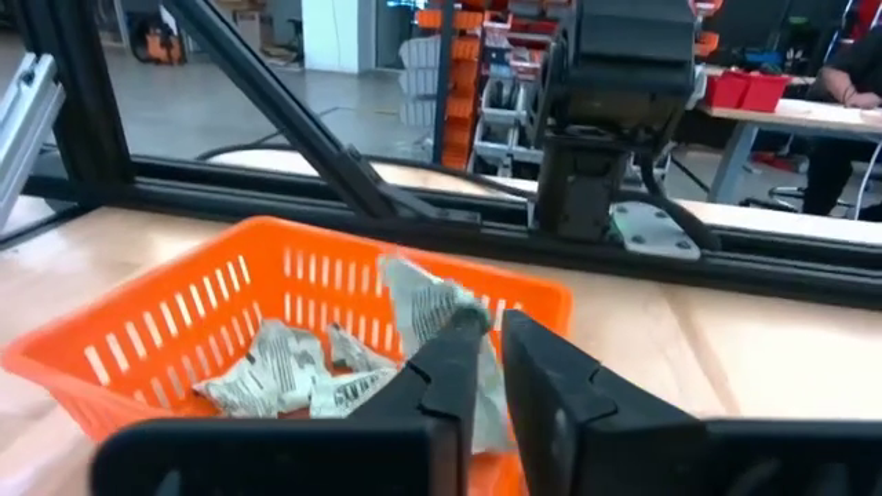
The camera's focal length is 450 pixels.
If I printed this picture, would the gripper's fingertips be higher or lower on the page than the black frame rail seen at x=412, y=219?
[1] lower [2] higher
1
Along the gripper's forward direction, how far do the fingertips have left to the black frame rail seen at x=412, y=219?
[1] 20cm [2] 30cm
1
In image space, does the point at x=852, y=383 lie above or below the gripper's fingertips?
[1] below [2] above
1
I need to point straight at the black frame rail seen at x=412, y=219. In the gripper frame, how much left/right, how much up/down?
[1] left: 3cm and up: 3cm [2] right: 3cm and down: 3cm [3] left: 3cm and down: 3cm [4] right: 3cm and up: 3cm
3
